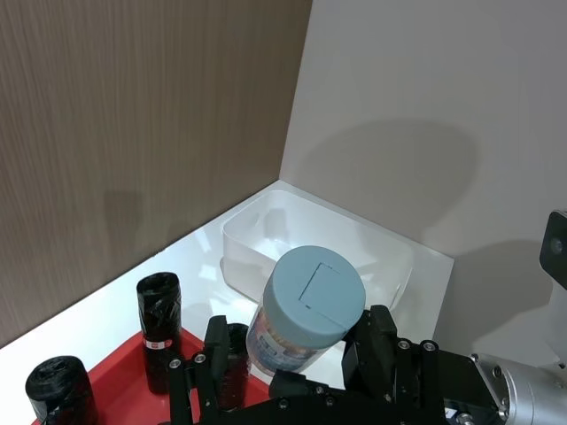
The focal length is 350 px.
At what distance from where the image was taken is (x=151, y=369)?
42.1cm

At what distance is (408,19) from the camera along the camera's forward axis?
66.6 centimetres

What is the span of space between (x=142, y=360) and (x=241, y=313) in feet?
0.578

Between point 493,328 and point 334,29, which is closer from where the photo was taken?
point 334,29

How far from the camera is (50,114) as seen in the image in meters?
0.394

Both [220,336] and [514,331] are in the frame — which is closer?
[220,336]

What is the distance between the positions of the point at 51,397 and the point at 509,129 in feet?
2.555

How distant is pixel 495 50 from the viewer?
2.019 ft

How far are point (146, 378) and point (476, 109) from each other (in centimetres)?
72.0

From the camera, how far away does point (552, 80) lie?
0.593m

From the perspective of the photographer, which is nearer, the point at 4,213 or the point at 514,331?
the point at 4,213

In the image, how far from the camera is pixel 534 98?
614 mm

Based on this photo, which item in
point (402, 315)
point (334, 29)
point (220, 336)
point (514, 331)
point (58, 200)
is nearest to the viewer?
point (220, 336)

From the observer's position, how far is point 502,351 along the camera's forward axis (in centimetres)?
83.4

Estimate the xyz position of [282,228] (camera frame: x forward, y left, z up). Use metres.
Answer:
(0.738, 0.006, -0.045)

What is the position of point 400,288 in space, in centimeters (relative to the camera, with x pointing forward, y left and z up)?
(58.3, -19.4, -13.5)

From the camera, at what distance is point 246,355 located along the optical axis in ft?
1.119

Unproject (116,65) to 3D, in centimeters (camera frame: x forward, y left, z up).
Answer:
(43.7, 21.3, 17.9)

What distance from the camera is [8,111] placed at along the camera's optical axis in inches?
14.10

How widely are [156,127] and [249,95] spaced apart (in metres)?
0.234

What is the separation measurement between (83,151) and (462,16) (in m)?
0.662

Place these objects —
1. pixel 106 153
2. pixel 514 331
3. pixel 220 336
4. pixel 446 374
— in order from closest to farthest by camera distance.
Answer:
pixel 220 336 < pixel 446 374 < pixel 106 153 < pixel 514 331

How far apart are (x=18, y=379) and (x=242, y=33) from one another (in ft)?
2.002
